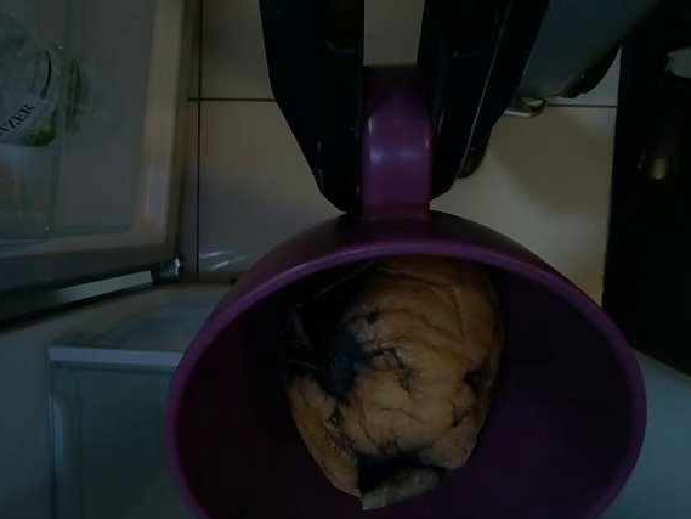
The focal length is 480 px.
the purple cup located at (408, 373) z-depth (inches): 4.1
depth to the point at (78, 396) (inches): 17.2
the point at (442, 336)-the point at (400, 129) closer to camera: point at (400, 129)
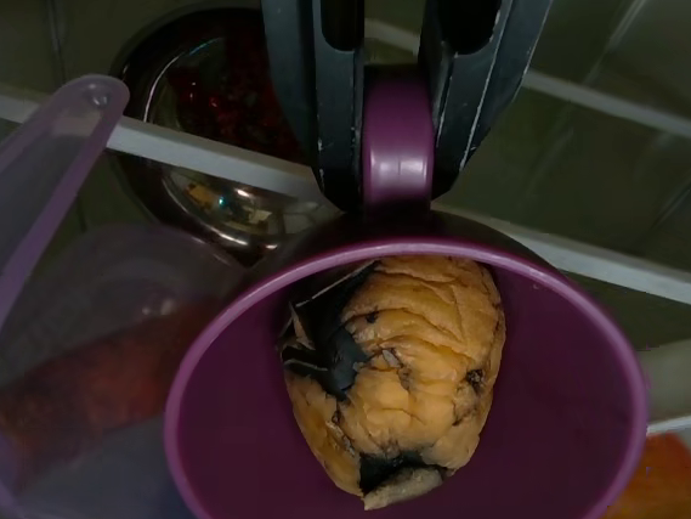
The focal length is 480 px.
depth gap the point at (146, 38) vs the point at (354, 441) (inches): 5.6
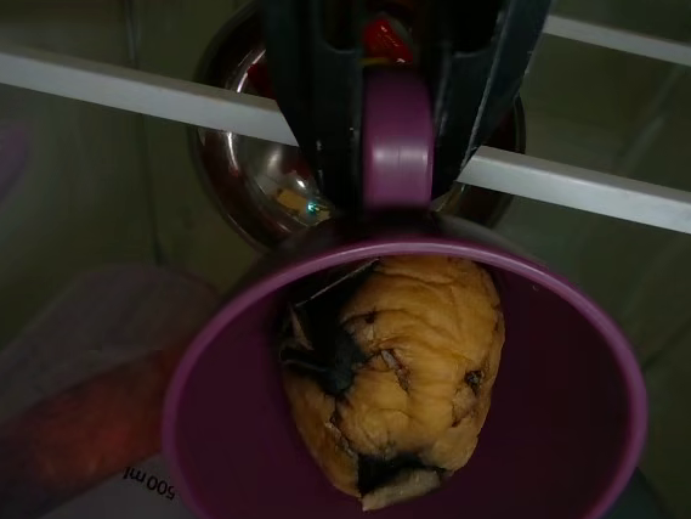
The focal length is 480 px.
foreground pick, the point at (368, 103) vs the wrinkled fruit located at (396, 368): point at (368, 103)
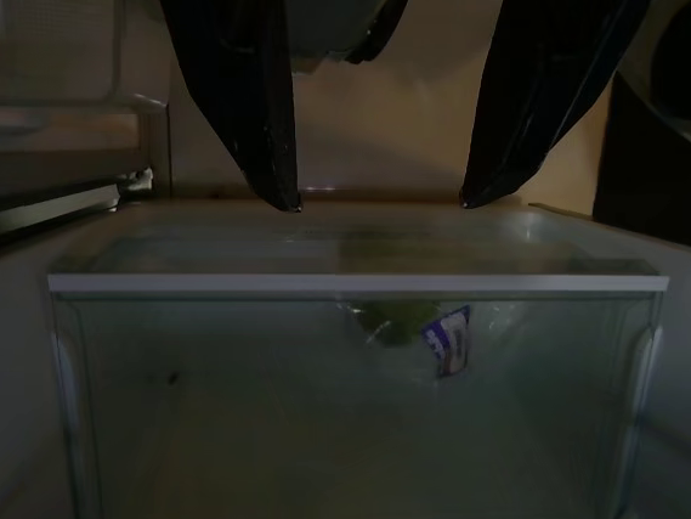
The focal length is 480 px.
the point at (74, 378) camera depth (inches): 13.7
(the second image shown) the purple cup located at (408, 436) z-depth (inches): 4.1
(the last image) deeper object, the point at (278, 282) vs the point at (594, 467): point at (594, 467)
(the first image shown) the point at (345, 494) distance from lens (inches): 5.1
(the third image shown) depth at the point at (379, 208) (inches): 3.3
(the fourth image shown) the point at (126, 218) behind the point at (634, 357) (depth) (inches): 4.0
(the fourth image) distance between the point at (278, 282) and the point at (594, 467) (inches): 13.6
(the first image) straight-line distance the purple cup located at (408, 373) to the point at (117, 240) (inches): 19.7
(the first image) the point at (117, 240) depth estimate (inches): 20.6
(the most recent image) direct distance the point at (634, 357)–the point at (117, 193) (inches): 22.4
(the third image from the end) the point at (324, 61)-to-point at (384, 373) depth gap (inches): 1.4
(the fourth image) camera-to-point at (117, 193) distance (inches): 22.4
